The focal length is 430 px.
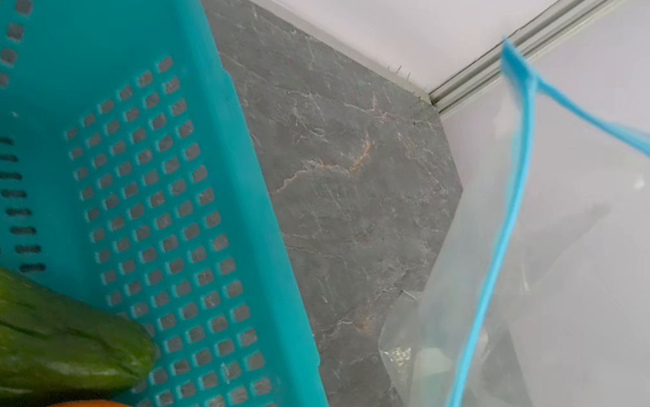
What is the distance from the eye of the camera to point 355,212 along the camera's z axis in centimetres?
44.3

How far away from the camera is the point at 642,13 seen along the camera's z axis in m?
0.55

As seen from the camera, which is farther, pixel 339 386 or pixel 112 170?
pixel 339 386

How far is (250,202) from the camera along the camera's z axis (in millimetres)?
209

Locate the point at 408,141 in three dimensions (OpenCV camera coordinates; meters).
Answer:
(0.116, -0.077, 0.585)

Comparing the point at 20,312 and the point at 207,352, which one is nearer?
the point at 20,312

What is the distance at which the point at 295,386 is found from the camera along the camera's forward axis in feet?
0.60

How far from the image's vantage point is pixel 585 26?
1.965 feet

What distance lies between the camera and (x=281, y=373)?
0.19m

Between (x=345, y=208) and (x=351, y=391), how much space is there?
0.16m

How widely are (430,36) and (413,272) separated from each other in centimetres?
33.6

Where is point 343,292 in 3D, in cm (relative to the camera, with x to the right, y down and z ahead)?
(1.9, 7.4, 38.2)

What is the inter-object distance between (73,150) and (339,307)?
0.20m

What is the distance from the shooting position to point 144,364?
20.6cm

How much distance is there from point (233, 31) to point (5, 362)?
31.4cm

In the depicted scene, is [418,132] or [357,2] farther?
[418,132]

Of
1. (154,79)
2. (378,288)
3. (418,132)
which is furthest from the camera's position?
(418,132)

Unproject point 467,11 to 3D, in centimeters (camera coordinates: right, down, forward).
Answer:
(19.7, -24.2, 59.7)

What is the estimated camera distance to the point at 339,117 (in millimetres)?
492

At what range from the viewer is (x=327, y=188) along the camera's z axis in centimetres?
42.6

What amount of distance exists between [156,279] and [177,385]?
0.05 metres

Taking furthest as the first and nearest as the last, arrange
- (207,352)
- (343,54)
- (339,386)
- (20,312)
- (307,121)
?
(343,54)
(307,121)
(339,386)
(207,352)
(20,312)

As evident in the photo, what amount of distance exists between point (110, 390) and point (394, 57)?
566mm
